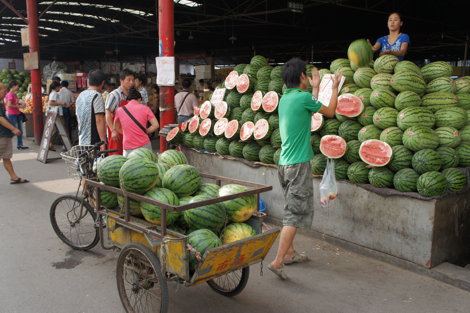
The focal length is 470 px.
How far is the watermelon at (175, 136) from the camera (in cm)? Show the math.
Opposite edges: (176, 126), (176, 143)
Physical size ≈ 23.9 cm
Size in the image = 143 - 126 = 17 px
Distance = focal length · physical size / size in the image = 470 · 23.9 / 17 = 660.8 cm
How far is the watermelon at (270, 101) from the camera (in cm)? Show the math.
Opposite edges: (271, 91), (271, 112)
Physical size ≈ 26.0 cm
Size in the image = 112 - 91 = 21 px
Distance = focal length · physical size / size in the image = 470 · 26.0 / 21 = 581.9 cm
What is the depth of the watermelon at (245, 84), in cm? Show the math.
Opposite edges: (245, 73), (245, 93)
Physical size ≈ 25.5 cm
Size in the image = 93 - 73 = 20 px
Distance = focal length · physical size / size in the image = 470 · 25.5 / 20 = 599.2 cm
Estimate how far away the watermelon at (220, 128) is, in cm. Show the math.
Opposite edges: (223, 117), (217, 135)
Physical size ≈ 25.0 cm
Size in the image = √((223 - 217)² + (135 - 117)²) = 19 px
Distance = focal length · physical size / size in the image = 470 · 25.0 / 19 = 618.4 cm
